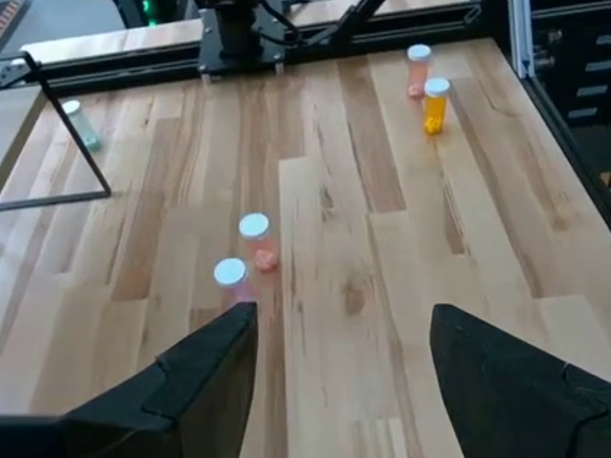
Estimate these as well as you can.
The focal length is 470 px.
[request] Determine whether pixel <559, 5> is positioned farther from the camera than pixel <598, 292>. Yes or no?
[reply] Yes
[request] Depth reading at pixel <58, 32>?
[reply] The camera is 291.2 centimeters from pixel <58, 32>.
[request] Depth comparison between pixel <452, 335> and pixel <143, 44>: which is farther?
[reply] Pixel <143, 44>, it's more distant.
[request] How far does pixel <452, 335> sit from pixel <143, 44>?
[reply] Best guess: 79.8 centimeters.
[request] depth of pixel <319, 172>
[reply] Pixel <319, 172> sits about 54.0 centimeters away.
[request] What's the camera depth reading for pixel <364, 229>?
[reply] 47.7 centimeters from the camera.
